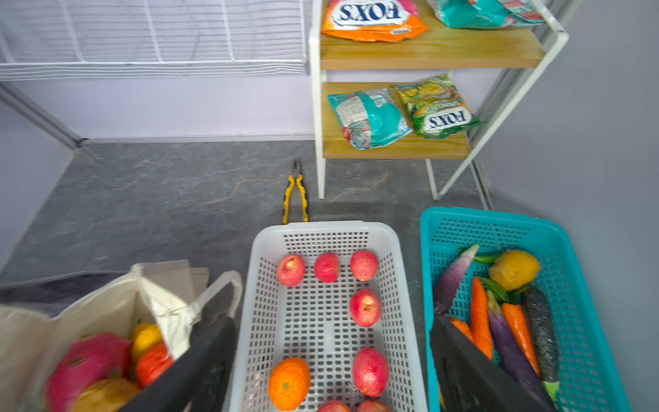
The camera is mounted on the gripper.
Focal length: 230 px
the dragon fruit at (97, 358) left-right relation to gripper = left
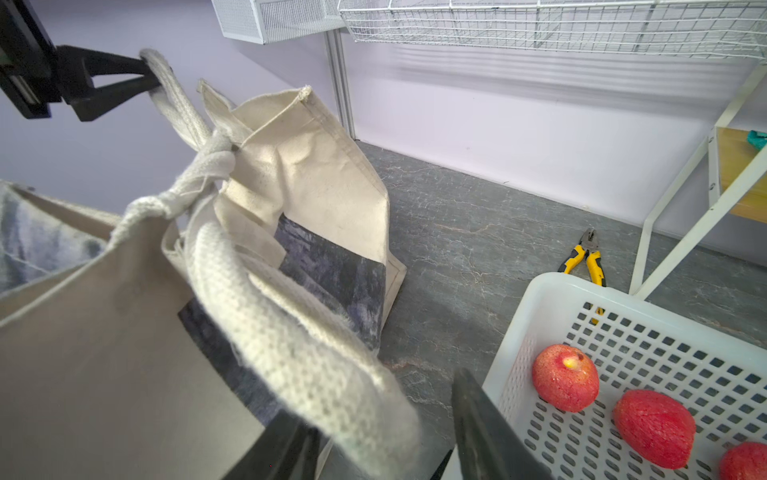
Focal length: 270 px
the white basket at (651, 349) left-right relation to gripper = right
